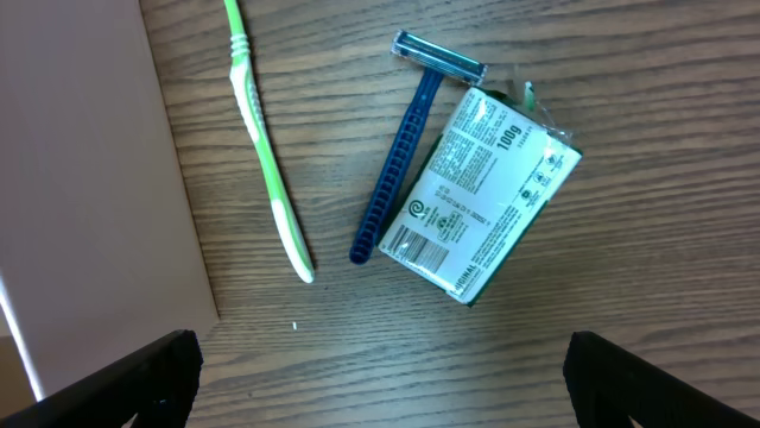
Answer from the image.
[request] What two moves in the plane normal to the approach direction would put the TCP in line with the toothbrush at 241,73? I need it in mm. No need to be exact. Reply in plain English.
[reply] The offset is 67mm left and 55mm up.
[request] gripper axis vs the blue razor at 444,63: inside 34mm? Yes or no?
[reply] No.
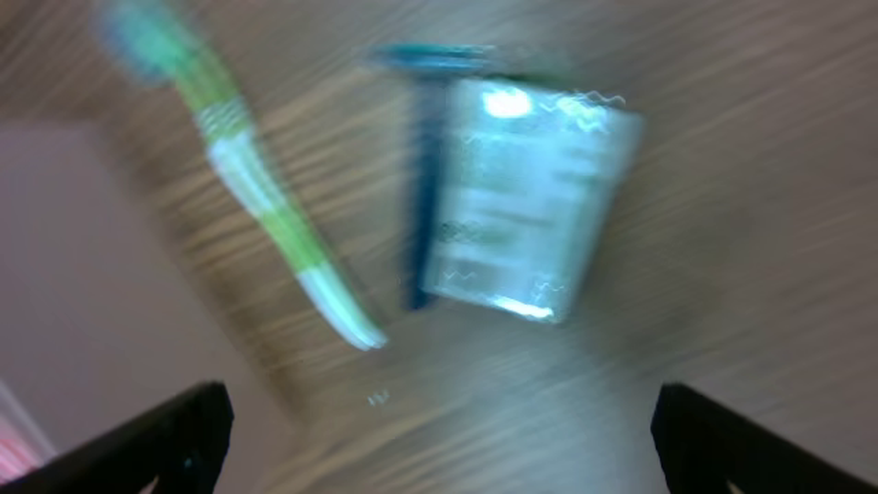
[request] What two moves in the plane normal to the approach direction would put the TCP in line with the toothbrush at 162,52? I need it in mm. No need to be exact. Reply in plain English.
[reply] The offset is 124mm left and 67mm up.
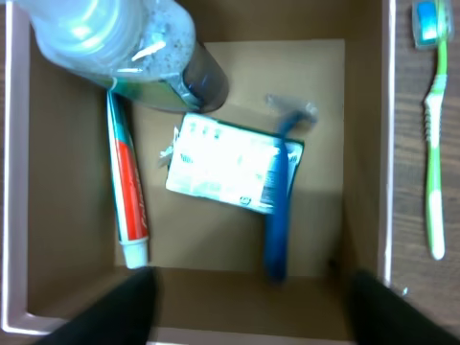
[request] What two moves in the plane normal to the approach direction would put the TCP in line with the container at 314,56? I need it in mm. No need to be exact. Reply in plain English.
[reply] The offset is 51mm right and 53mm up.
